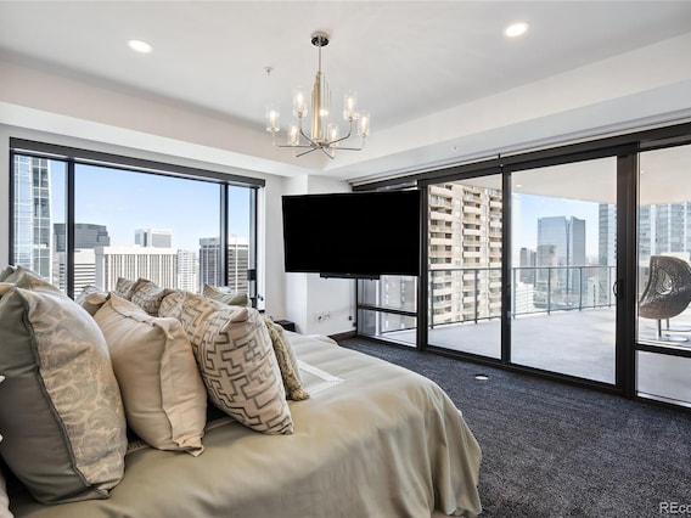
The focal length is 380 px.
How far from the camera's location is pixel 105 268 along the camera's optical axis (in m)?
3.86

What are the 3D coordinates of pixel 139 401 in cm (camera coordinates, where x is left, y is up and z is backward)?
(61, -42, -113)

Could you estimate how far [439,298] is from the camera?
4.94 meters

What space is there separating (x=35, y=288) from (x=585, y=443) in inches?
120

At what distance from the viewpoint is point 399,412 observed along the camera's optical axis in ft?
4.89

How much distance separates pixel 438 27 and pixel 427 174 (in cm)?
244

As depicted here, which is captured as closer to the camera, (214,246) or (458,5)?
(458,5)

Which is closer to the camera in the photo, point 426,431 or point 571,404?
point 426,431

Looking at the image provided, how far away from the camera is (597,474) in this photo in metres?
2.10

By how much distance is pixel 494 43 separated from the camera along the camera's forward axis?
2409mm

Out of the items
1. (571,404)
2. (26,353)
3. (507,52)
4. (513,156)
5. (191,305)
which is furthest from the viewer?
(513,156)

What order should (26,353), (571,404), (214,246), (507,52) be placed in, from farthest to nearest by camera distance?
1. (214,246)
2. (571,404)
3. (507,52)
4. (26,353)

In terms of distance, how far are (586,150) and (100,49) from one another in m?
3.87

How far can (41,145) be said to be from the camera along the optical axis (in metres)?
3.37

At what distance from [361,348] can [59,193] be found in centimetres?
367

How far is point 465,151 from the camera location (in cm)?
386

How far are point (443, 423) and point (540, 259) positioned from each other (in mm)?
2872

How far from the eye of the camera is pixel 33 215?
344 centimetres

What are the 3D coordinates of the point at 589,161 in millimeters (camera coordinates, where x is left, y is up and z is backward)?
(-2229, 894, -3458)

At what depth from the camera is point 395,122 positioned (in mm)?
3837

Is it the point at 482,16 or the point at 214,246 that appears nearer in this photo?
the point at 482,16

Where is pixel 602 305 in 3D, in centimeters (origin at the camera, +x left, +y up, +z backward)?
(-236, -43, -348)

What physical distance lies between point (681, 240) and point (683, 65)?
139 centimetres
